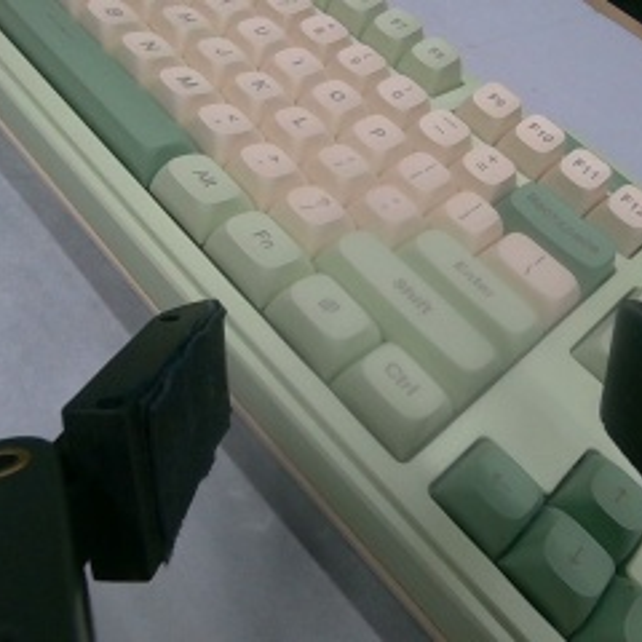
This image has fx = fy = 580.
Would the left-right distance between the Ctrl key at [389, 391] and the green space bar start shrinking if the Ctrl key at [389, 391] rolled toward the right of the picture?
no
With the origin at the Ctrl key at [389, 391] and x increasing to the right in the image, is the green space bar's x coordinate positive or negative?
negative
